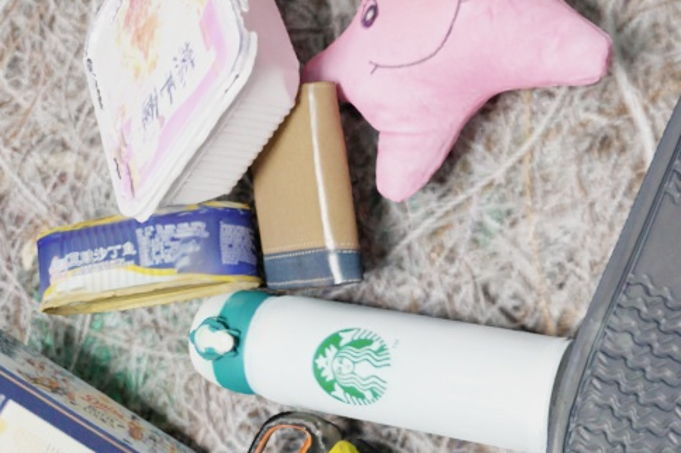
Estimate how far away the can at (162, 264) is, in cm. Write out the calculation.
Endpoints: (39, 274), (255, 243)
True size ≈ 13.4 cm
Apparent size = √((255 − 39)² + (274 − 243)²) = 218 px
Focal length ≈ 1290 px
Depth = focal length × true size / apparent size = 1290 × 13.4 / 218 = 79.3 cm
